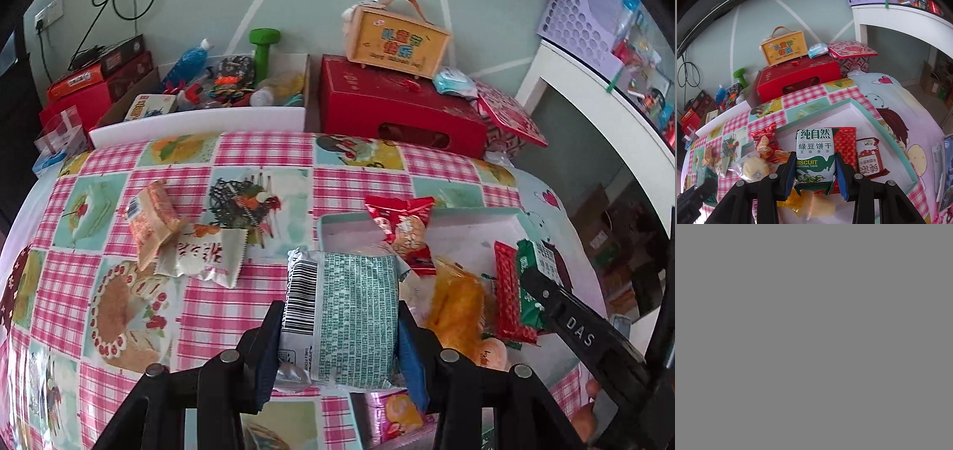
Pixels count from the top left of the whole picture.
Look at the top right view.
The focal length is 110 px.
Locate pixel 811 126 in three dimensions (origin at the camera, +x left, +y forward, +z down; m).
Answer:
(0.008, 0.257, 0.032)

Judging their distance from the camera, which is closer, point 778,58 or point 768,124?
point 768,124

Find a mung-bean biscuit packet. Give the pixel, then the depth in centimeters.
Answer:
[815,151], 10.4 centimeters

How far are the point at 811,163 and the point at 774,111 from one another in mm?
240

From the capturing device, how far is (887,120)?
220 mm

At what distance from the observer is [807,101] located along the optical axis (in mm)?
303

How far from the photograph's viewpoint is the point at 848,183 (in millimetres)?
65

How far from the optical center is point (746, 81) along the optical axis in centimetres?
57.0

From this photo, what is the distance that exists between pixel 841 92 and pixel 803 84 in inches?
6.96

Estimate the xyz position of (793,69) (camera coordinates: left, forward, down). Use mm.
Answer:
(87, 430, -173)

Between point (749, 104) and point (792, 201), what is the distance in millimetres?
360

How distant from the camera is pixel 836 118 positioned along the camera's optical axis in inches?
10.12

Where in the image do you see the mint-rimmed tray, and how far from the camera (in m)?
(867, 114), 0.220 m

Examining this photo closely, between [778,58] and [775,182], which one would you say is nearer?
[775,182]

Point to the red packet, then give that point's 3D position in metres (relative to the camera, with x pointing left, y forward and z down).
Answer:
(846,148), at (-0.051, 0.169, 0.056)

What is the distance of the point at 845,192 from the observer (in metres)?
0.060

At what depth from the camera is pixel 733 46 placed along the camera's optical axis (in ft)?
1.391

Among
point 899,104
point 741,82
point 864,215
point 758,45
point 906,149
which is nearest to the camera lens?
point 864,215

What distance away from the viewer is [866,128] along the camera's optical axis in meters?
0.222

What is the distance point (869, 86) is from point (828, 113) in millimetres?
166
